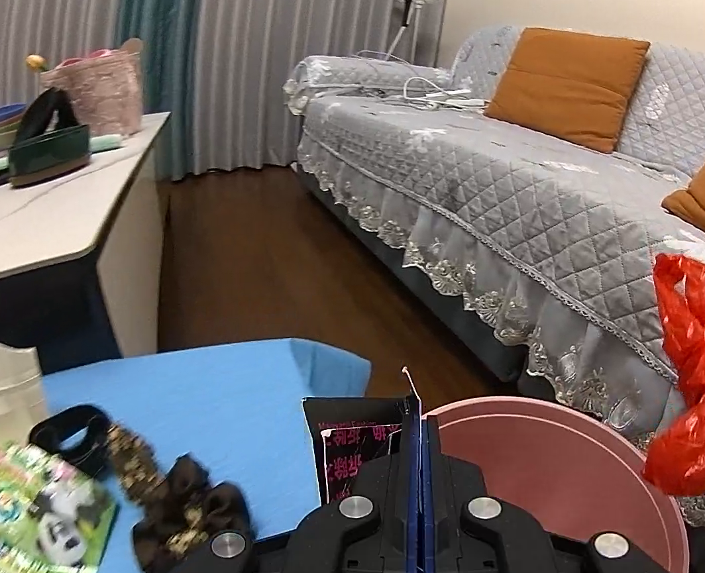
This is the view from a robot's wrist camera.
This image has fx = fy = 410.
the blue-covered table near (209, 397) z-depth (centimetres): 26.6
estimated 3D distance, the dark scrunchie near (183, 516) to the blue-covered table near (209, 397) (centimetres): 11.3
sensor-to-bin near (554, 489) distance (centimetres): 31.8
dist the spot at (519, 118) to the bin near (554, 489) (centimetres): 115.5
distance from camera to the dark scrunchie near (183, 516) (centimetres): 15.8
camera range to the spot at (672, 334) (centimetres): 15.9
